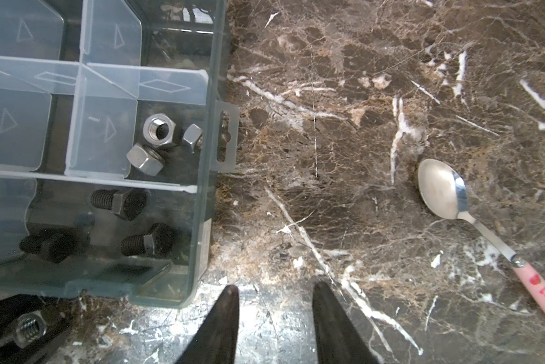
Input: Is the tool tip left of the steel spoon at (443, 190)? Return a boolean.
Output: true
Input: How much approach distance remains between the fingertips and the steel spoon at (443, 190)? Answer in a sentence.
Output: The axial distance from the jaws to the steel spoon at (443, 190) is 3.3 in.
